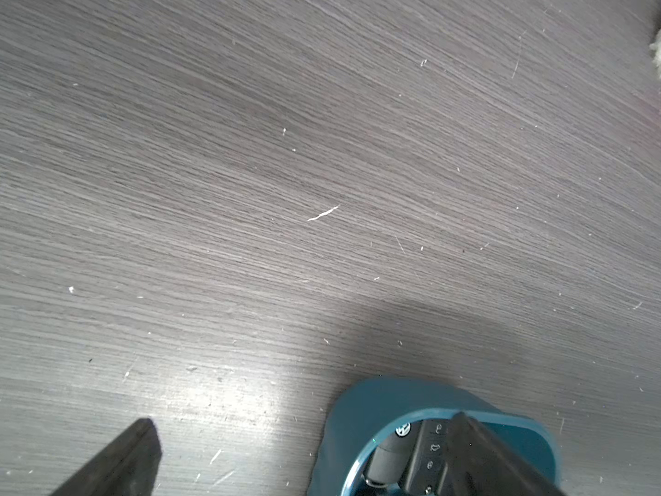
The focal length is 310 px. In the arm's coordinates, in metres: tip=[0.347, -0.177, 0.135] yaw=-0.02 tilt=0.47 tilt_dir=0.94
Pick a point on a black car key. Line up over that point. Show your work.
Black car key: pixel (391, 457)
Where the gripper would land: (248, 325)
Offset right in the picture ≈ 0.096 m
Offset up in the picture ≈ -0.090 m
Picture right, in the arm's axes = (cos(yaw), sin(yaw)) = (cos(-0.02), sin(-0.02)) = (1.000, -0.020)
Picture up, in the arm's axes = (-sin(yaw), cos(yaw)) = (0.020, 1.000)
Move = offset right × picture right + offset up × picture up = 0.096 × (1.000, -0.020) + (-0.090) × (0.020, 1.000) = (0.094, -0.092) m
New position = tip + move = (0.347, -0.177) + (0.094, -0.092) = (0.441, -0.269) m
Distance to move = √(0.094² + (-0.092)²) = 0.132 m
Lined up to begin with (within 0.02 m)? 0.132 ≥ 0.02, so no
